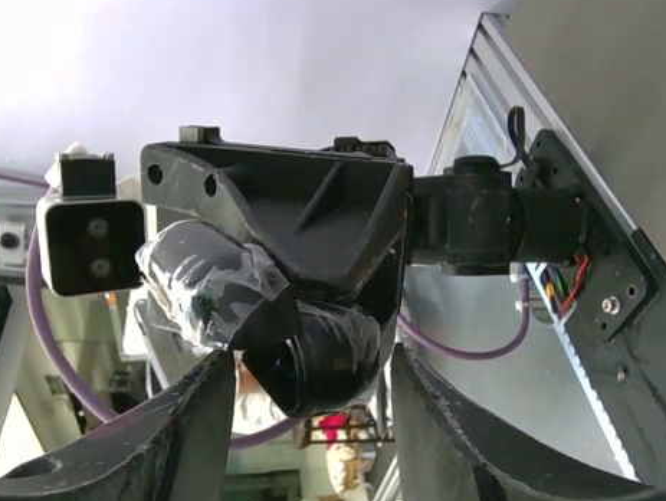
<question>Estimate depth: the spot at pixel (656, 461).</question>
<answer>About 378 mm.</answer>
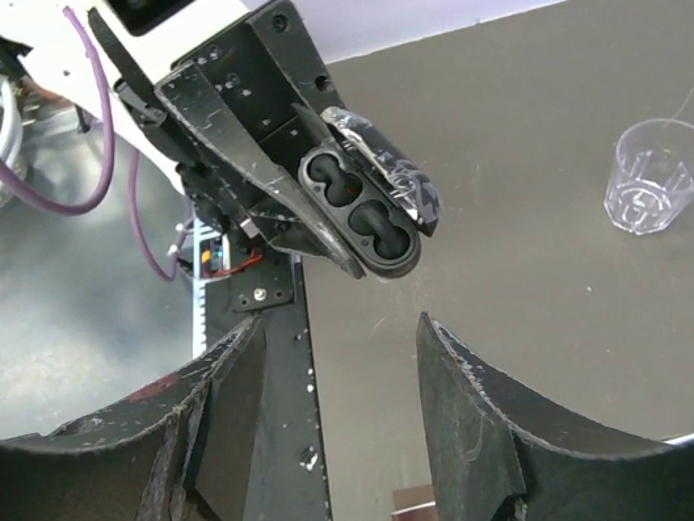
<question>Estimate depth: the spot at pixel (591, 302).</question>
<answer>About 497 mm.</answer>
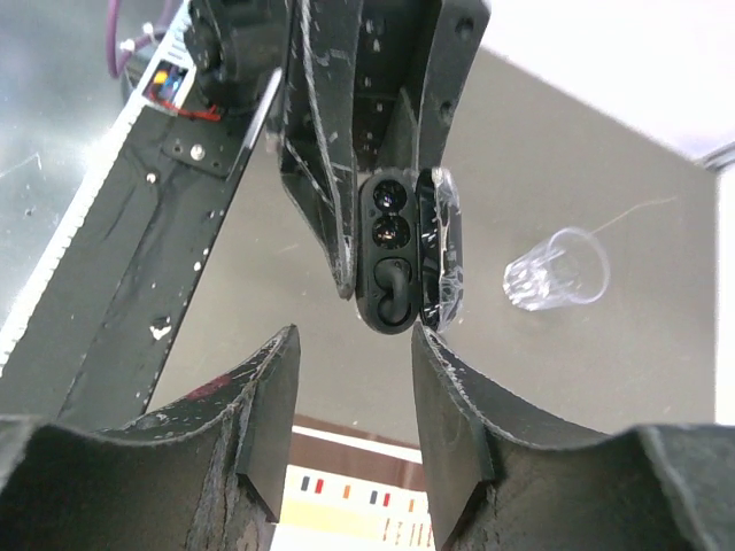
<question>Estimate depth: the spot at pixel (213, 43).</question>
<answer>About 369 mm.</answer>
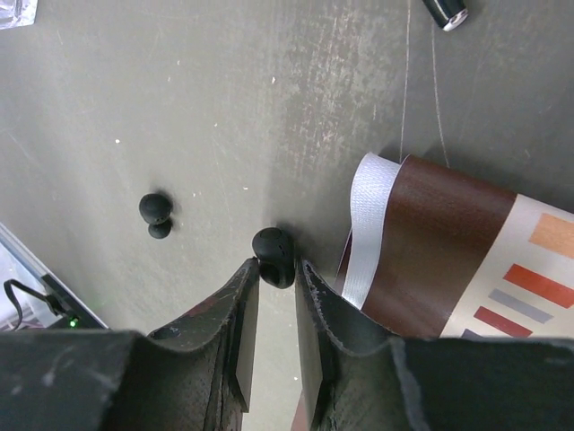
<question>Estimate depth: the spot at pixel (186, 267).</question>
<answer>About 218 mm.</answer>
